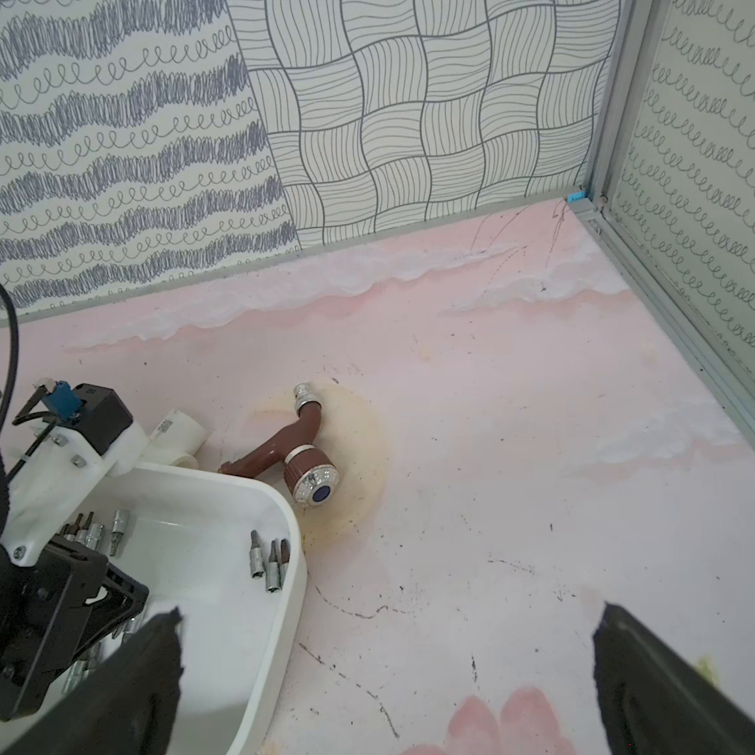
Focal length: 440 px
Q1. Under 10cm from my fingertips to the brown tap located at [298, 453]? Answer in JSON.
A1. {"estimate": false}

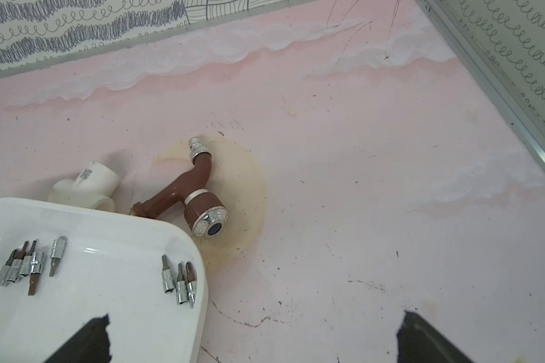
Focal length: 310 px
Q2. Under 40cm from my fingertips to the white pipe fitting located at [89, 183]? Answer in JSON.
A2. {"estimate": true}

